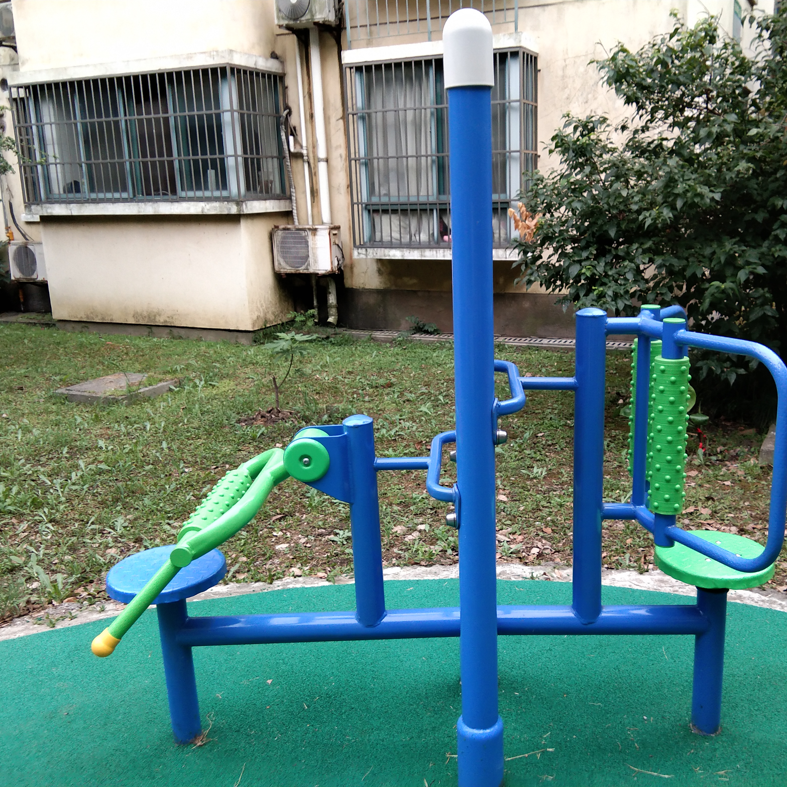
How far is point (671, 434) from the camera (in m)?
2.276
